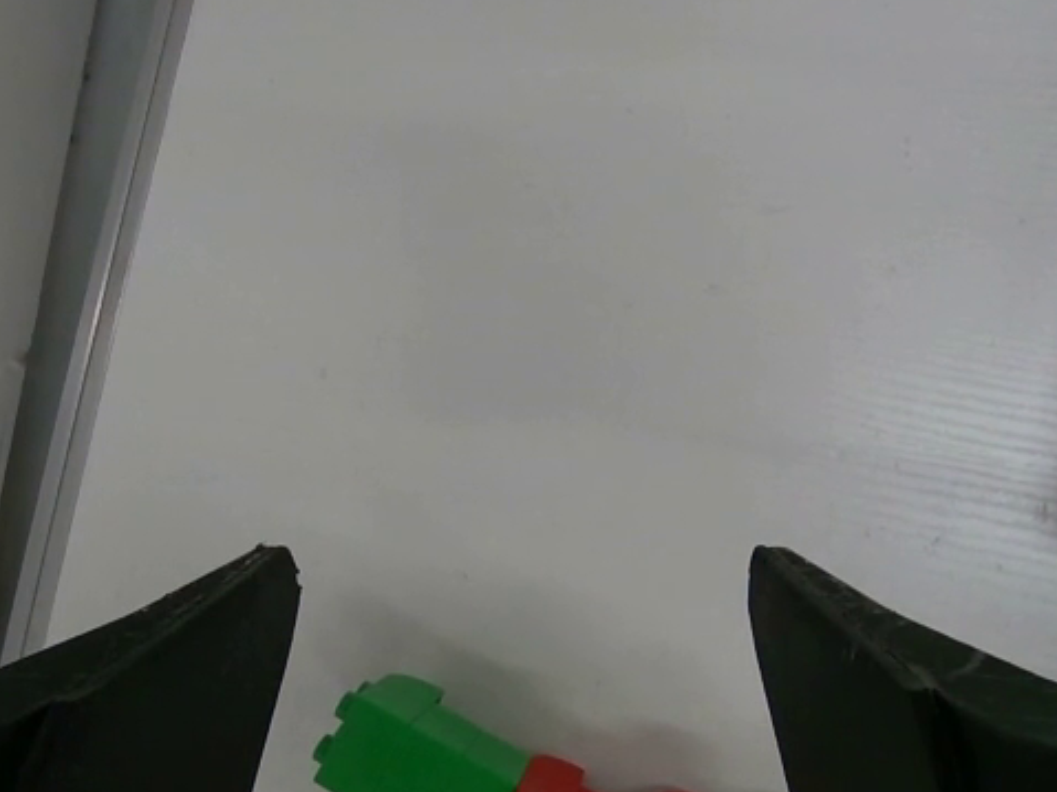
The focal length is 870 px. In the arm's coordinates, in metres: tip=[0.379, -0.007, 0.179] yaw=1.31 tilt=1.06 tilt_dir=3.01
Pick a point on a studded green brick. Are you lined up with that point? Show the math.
Studded green brick: pixel (426, 773)
Going straight down, the gripper lands at: (637, 585)
Offset right in the picture ≈ -0.059 m
Offset up in the picture ≈ -0.058 m
Picture right, in the arm's axes = (cos(yaw), sin(yaw)) = (cos(1.31), sin(1.31)) = (0.258, 0.966)
Picture up, in the arm's axes = (-sin(yaw), cos(yaw)) = (-0.966, 0.258)
Move = offset right × picture right + offset up × picture up = -0.059 × (0.258, 0.966) + (-0.058) × (-0.966, 0.258) = (0.041, -0.072) m
New position = tip + move = (0.379, -0.007) + (0.041, -0.072) = (0.420, -0.079) m
Length of the move = √(0.041² + (-0.072)²) = 0.083 m
Lined up (within 0.02 m)? 0.083 ≥ 0.02, so no
